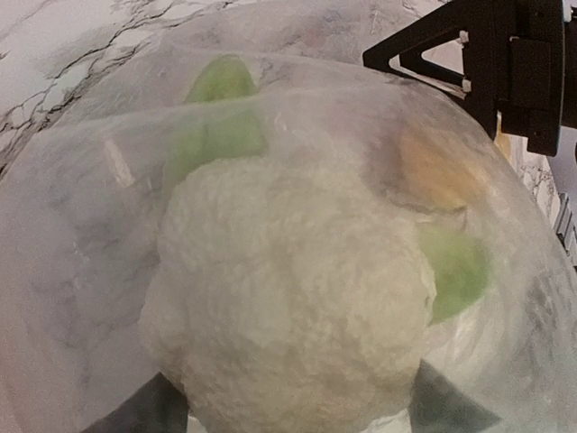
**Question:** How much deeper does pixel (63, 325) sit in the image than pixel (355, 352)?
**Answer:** Pixel (63, 325) sits 4.3 cm further back.

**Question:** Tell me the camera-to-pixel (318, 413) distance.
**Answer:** 6.5 cm from the camera.

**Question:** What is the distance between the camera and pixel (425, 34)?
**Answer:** Approximately 11.0 cm.

